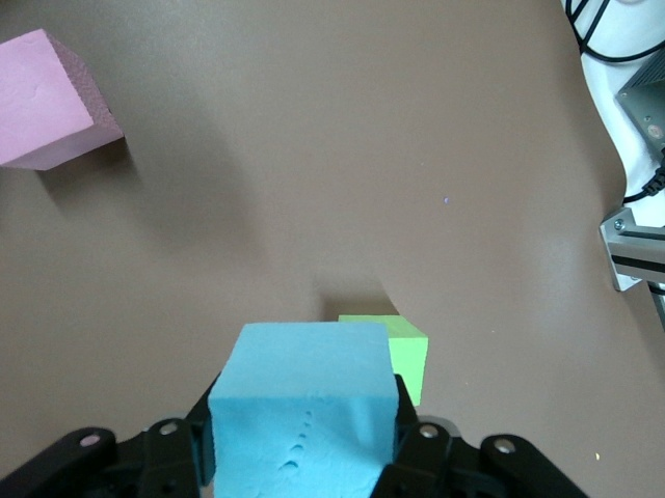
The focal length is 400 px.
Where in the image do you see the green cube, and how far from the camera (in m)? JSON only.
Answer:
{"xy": [402, 348], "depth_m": 0.316}

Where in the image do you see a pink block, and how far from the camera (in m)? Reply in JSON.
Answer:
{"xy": [47, 99], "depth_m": 0.243}

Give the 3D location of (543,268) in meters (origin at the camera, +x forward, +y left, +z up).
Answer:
(0.404, -0.210, -0.015)

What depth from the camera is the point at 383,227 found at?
36.2 centimetres

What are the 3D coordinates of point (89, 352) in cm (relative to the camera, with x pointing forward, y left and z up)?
(32.4, 19.9, -8.0)

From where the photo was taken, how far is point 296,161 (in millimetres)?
337

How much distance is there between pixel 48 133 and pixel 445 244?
31.5 cm

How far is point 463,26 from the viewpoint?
0.351 metres

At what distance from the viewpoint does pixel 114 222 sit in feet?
1.031

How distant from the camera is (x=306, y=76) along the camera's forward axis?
0.329 m

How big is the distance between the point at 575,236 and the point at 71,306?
0.465 m

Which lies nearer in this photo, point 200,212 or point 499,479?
point 499,479

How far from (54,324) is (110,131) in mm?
159

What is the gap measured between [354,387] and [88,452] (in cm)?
7.3

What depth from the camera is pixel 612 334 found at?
17.12 inches

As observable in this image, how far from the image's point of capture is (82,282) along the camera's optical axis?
12.42 inches

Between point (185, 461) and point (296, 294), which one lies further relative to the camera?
point (296, 294)

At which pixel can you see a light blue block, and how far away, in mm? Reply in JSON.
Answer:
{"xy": [303, 406], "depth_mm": 120}

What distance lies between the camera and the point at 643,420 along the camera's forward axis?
462 millimetres

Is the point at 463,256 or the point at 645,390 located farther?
the point at 645,390
